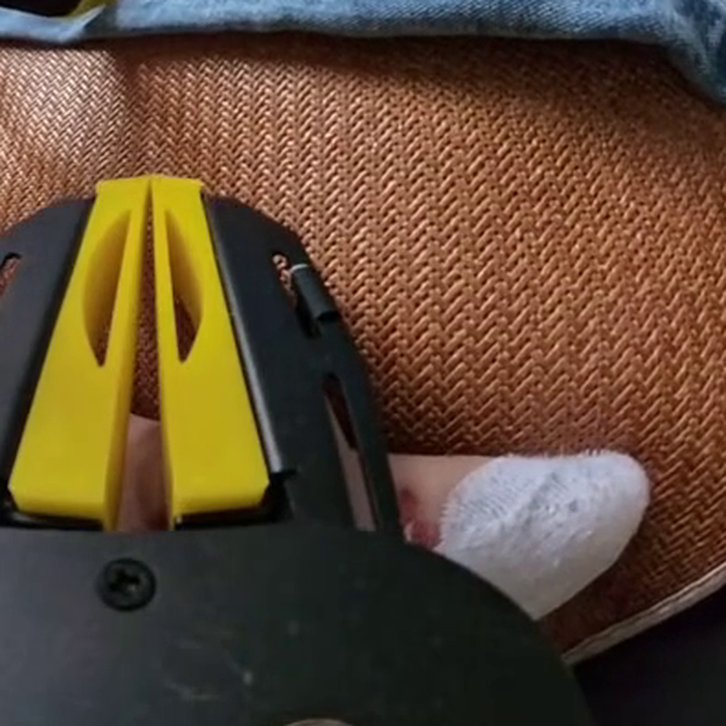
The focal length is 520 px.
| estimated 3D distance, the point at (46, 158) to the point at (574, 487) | 266 mm |
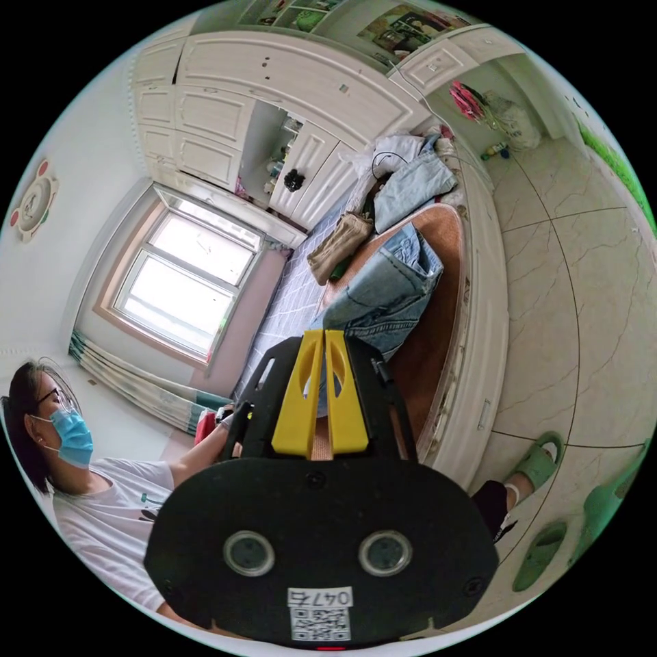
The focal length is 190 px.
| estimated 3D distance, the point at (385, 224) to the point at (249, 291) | 2093 mm |
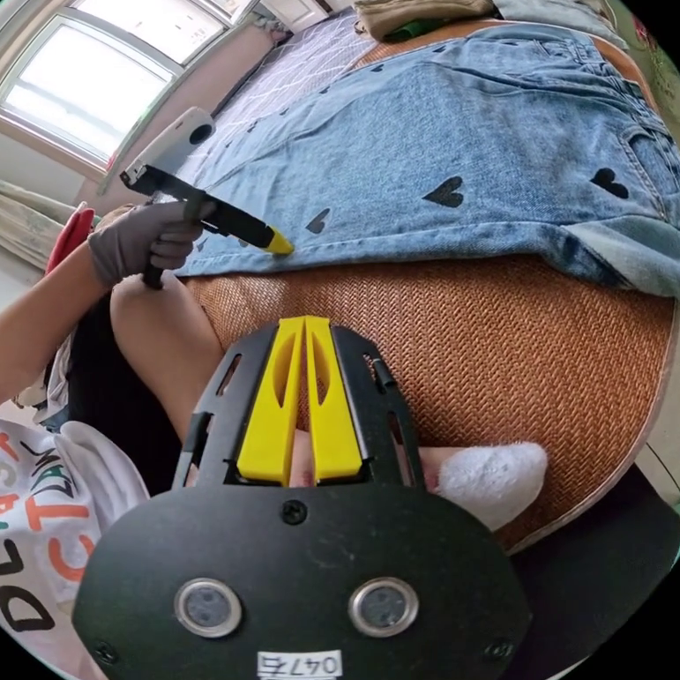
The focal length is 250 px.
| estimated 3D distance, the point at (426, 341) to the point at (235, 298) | 283 mm |
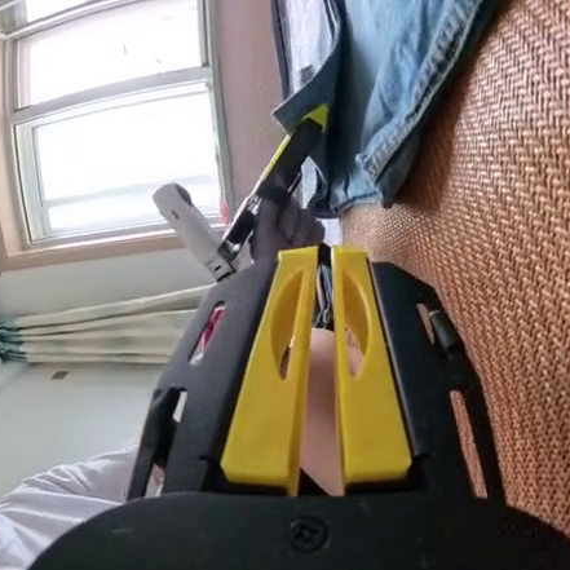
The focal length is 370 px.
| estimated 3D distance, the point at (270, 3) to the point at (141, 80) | 1027 mm |
